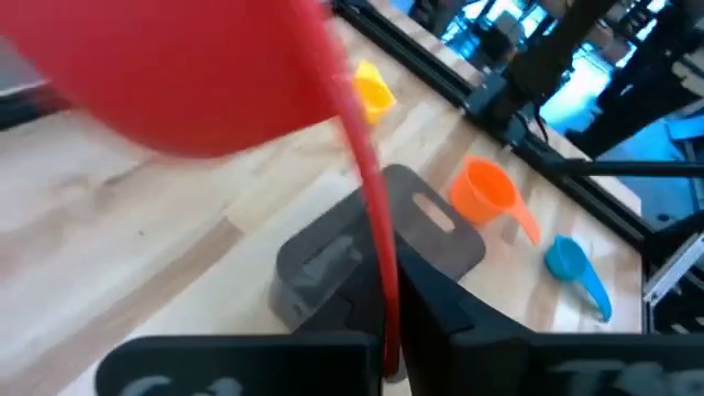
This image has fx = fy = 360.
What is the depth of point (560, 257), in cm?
51.2
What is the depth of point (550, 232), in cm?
58.1
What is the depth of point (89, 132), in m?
0.36
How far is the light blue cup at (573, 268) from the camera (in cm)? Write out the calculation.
Actual size: about 11.9 cm
Endpoints: (552, 246), (610, 305)
Size in the image = sqrt((610 - 552)^2 + (305 - 246)^2) = 83 px
Distance = focal length * actual size / size in the image = 360 * 11.9 / 83 = 51.6 cm
